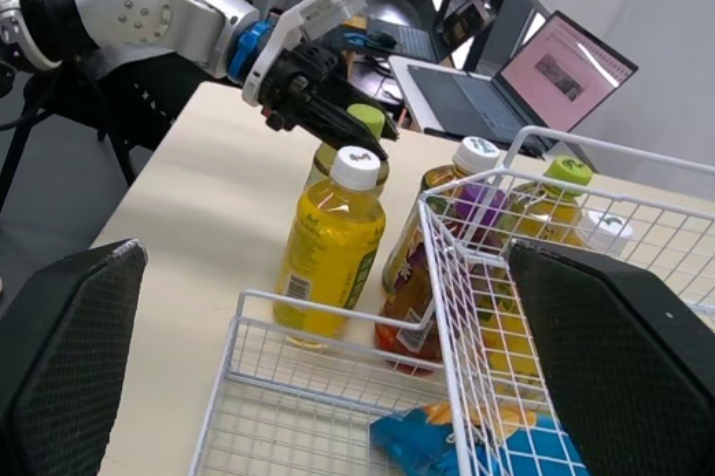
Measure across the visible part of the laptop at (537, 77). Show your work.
Physical size ≈ 39.6 cm
Opposite edges: (413, 114), (620, 54)
Size in the image = √((620 − 413)² + (114 − 54)²) = 216 px
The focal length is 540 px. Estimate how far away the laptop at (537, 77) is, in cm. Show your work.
Distance from the camera = focal length × physical size / size in the image = 540 × 39.6 / 216 = 99.0 cm
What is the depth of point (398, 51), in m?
1.570
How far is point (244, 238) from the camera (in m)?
0.480
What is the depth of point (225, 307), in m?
0.413
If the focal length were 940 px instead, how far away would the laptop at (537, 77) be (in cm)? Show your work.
Distance from the camera = focal length × physical size / size in the image = 940 × 39.6 / 216 = 172.3 cm
